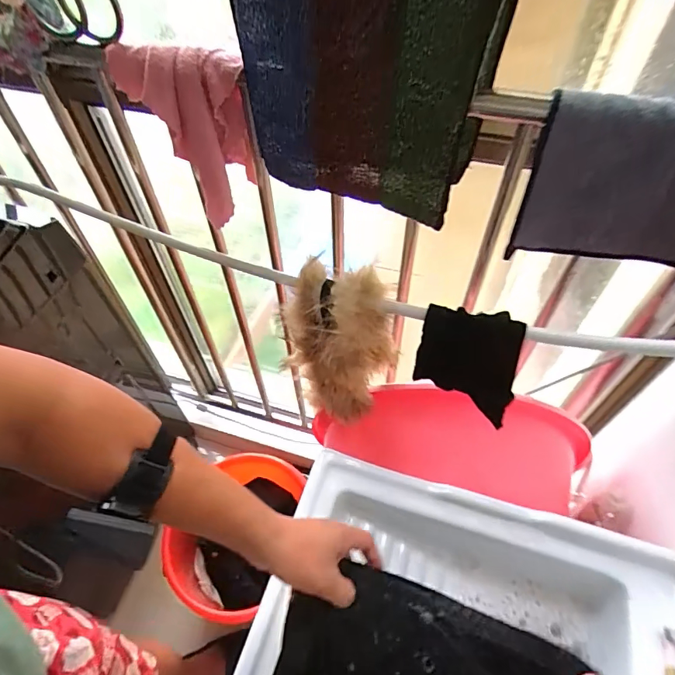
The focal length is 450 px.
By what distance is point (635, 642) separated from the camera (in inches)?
20.64

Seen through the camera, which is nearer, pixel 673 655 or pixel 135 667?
pixel 673 655

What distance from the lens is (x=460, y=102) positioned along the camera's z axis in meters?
0.462

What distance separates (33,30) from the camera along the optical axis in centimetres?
56.8

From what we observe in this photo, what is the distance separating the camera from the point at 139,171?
0.729 m

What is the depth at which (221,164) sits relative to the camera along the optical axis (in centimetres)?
60.9

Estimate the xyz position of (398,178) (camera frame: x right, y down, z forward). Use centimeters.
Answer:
(7.5, -19.6, 54.8)

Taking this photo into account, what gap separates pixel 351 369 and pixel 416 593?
29.0cm

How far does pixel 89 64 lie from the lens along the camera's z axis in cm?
58.7

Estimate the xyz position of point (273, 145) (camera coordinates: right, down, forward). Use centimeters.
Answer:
(-8.3, -24.8, 57.5)

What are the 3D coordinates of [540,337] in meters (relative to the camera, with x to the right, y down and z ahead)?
(0.227, 0.000, 0.499)

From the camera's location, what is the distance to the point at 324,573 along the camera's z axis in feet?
1.391

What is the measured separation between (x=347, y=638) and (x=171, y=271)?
2.727 feet

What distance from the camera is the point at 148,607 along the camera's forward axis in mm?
1153

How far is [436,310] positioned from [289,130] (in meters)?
0.285

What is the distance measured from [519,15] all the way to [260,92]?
1106 mm

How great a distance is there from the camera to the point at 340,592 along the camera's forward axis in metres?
0.429

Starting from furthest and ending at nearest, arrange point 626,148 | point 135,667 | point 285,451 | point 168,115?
point 285,451 > point 135,667 > point 168,115 > point 626,148

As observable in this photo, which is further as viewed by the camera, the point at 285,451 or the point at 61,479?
the point at 285,451

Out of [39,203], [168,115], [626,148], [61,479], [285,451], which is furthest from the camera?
[285,451]

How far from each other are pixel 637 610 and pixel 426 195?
0.563 meters

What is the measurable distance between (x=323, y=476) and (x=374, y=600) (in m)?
0.201

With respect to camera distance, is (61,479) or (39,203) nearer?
(61,479)
